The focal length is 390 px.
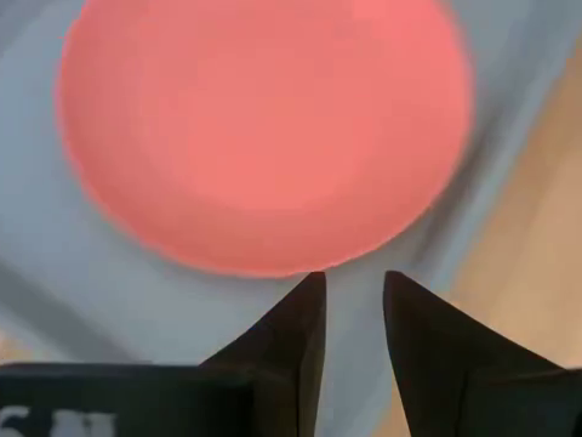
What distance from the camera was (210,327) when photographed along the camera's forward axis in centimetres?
22.4

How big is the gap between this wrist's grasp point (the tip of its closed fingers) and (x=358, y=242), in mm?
105

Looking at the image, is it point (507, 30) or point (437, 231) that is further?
point (507, 30)

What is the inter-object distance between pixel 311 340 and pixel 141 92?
219 mm

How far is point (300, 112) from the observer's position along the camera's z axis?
24.8cm

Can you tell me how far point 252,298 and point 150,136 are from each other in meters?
0.11

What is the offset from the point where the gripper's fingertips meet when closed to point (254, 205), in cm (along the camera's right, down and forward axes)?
(-3.9, -2.8, 12.2)

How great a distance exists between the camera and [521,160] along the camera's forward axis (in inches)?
10.05

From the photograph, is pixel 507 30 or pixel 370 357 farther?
pixel 507 30

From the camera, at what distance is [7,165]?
0.834ft

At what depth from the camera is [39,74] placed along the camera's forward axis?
274 mm

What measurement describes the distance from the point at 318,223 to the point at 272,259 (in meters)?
0.03

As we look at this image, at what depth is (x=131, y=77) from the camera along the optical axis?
24.2cm

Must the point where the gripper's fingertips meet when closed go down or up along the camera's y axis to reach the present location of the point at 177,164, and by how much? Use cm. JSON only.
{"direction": "up", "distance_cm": 5.2}

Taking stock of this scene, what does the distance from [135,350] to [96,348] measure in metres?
0.02

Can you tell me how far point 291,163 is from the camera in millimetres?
239

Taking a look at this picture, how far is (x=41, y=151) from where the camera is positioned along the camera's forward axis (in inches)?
10.14

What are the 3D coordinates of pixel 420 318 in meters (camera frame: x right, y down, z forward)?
(0.025, 0.019, 0.074)

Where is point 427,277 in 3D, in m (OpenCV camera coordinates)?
(0.080, 0.034, 0.224)

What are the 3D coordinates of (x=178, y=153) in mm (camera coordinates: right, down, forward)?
(-66, -39, 238)

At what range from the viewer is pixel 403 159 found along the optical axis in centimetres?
22.7

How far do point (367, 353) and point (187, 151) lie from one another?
0.16 meters

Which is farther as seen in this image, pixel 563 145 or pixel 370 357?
pixel 563 145

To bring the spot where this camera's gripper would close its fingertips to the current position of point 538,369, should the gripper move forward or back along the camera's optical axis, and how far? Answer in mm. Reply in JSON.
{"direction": "back", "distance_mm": 55}

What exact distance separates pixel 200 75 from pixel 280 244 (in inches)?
4.73
